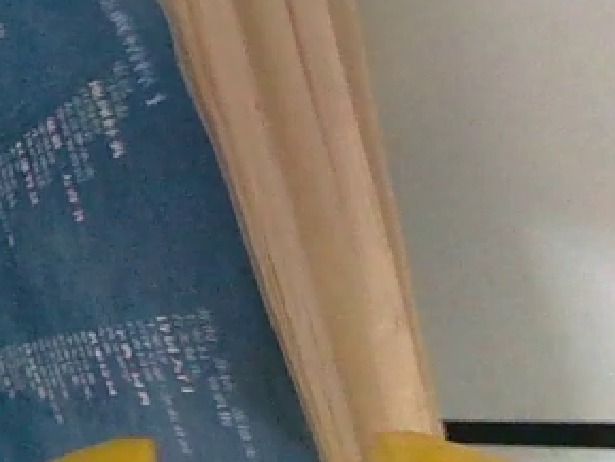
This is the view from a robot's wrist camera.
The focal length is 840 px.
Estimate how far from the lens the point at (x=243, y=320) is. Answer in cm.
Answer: The z-distance from the camera to the point at (x=243, y=320) is 10.4 centimeters.
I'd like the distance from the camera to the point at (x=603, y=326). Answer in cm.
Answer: From where the picture was taken, the point at (x=603, y=326) is about 12.1 centimeters away.
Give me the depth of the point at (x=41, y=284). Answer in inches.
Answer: In camera coordinates, the point at (x=41, y=284) has a depth of 5.5 inches.
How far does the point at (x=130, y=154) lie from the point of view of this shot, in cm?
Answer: The distance from the camera to the point at (x=130, y=154) is 10.9 centimeters.
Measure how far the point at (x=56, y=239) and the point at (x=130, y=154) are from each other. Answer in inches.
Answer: The estimated distance from the point at (x=130, y=154) to the point at (x=56, y=239) is 1.2 inches.
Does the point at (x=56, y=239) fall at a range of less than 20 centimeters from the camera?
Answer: Yes.
